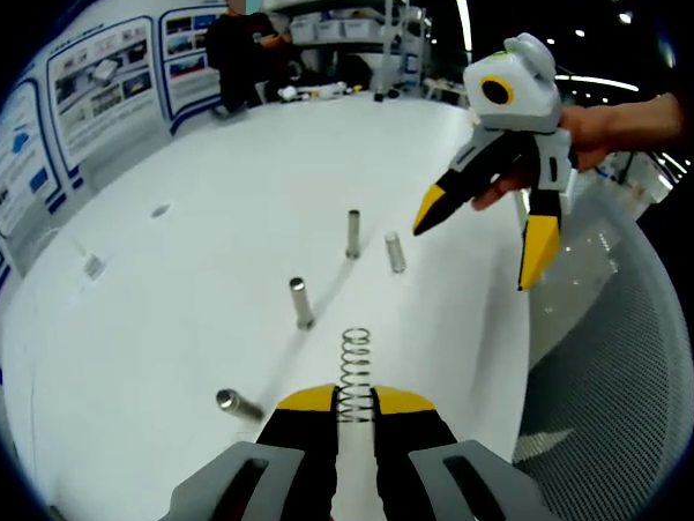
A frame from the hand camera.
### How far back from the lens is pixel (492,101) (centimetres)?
13.6cm

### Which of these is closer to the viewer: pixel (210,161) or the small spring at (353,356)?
the small spring at (353,356)

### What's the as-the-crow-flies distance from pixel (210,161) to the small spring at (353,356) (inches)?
22.6in

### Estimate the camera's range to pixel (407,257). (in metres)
0.278m

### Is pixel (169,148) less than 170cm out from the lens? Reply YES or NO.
YES

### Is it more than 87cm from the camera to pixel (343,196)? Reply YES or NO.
NO

